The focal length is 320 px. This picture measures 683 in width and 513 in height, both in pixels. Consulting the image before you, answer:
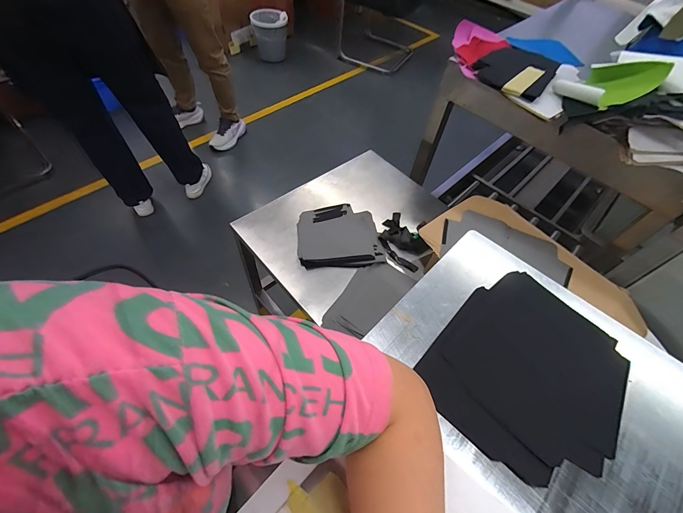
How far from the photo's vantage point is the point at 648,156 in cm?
60.3

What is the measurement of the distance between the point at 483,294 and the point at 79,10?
4.321ft

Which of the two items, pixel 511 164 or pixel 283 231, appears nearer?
pixel 283 231

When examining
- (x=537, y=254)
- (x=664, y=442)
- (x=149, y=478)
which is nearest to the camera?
(x=149, y=478)

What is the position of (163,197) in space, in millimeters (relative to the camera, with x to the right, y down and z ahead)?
(-849, -279, 1541)

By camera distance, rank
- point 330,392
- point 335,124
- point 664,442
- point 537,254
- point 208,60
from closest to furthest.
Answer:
point 330,392 < point 664,442 < point 537,254 < point 208,60 < point 335,124

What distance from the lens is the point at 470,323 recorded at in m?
0.40

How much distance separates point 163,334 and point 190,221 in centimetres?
166.7

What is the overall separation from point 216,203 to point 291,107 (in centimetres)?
87.7

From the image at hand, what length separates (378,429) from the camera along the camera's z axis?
0.24 meters

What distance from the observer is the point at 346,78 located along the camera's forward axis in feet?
7.59

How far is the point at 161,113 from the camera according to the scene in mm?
1366

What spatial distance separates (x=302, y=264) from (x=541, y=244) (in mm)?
547

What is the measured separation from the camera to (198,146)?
5.858 ft

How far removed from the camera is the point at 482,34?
0.84 meters

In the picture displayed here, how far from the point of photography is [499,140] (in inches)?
62.75

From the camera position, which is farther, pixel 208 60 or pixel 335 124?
pixel 335 124

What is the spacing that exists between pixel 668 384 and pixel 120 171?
2009mm

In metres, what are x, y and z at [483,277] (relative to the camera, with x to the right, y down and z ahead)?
(0.192, 0.029, 0.436)

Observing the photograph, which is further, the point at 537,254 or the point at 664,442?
the point at 537,254

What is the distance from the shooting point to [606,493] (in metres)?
0.30

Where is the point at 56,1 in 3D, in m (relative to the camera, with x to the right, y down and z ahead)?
(-0.788, -0.702, 0.892)

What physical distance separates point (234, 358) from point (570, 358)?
0.39 meters
